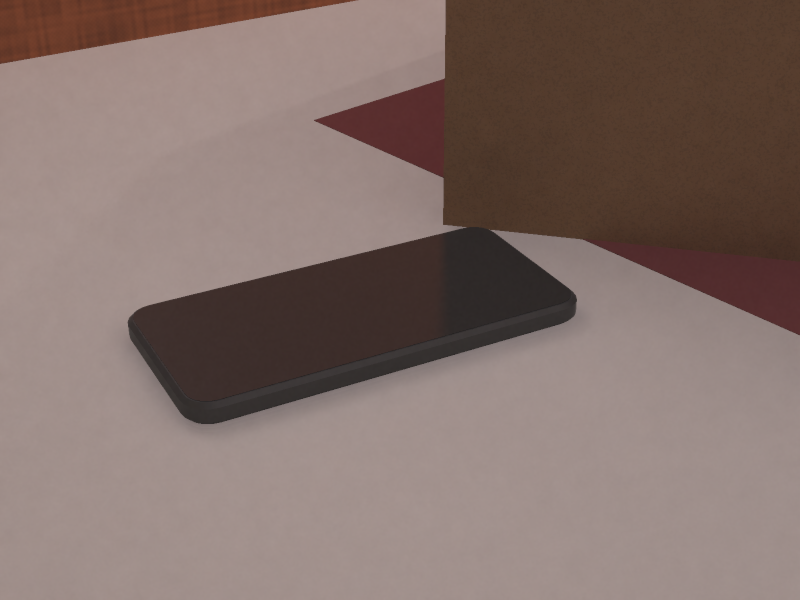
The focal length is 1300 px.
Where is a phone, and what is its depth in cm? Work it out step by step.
Location: (343, 322)
Opposite edges: (152, 371), (549, 274)
Size in the image = sqrt((549 - 152)^2 + (371 - 274)^2) = 409 px
Actual size: about 14.5 cm
Distance from the camera = focal length * actual size / size in the image = 1300 * 14.5 / 409 = 46.1 cm
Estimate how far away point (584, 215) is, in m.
0.503
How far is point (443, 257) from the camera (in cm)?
47.8
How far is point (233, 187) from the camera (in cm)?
55.3
